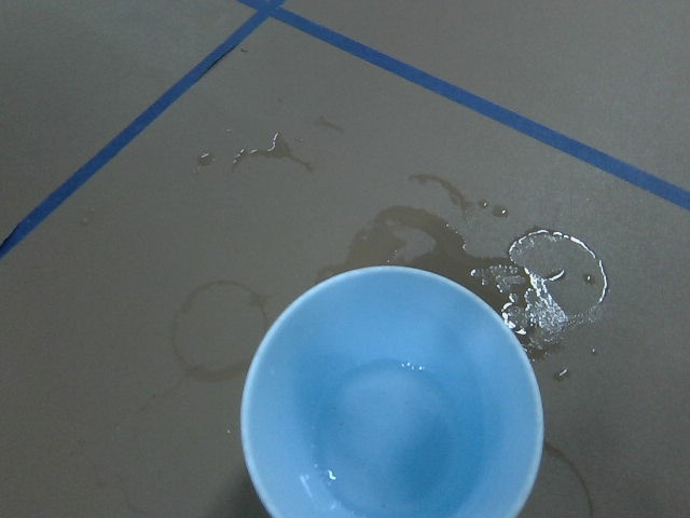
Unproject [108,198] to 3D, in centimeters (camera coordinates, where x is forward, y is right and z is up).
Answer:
(26.7, -12.7, 3.2)

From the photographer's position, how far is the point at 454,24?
0.305m

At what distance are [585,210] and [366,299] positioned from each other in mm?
143

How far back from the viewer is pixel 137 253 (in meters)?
0.250

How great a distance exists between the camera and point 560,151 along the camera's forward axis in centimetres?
25.8

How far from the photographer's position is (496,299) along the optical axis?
0.225m

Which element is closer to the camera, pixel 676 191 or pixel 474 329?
pixel 474 329

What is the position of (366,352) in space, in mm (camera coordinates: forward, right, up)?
(195, 8, -37)

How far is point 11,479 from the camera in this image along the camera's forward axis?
206 mm

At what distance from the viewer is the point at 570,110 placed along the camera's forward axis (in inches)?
10.60

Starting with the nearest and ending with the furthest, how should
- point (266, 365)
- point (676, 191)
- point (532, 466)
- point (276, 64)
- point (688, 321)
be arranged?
point (532, 466) → point (266, 365) → point (688, 321) → point (676, 191) → point (276, 64)

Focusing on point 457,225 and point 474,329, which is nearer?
point 474,329

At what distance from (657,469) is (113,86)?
340mm

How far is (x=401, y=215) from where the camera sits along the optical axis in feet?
0.815

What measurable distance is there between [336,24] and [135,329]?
0.218 meters

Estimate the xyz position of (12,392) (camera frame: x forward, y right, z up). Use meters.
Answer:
(0.223, -0.150, -0.061)

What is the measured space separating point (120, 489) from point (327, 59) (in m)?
0.248

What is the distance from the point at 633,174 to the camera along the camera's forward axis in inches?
9.80

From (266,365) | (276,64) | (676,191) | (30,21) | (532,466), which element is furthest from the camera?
(30,21)

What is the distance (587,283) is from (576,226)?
0.098ft

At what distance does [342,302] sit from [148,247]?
0.452 ft

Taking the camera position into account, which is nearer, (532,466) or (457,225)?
(532,466)

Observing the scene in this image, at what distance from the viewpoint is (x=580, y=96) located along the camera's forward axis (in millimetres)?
273
